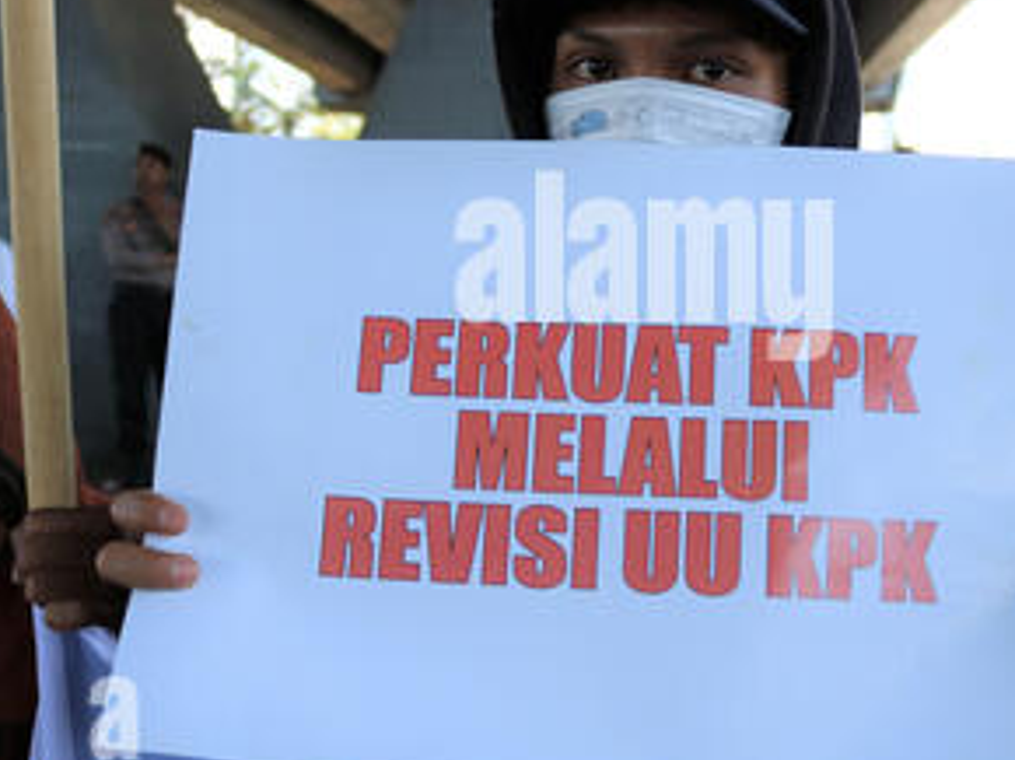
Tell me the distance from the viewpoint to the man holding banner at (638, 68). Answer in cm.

92.1 centimeters

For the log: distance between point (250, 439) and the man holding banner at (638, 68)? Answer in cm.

34.9 centimeters

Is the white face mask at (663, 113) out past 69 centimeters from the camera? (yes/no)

yes

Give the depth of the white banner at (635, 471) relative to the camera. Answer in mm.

713 millimeters

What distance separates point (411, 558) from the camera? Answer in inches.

27.7 inches

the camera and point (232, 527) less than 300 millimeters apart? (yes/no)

no

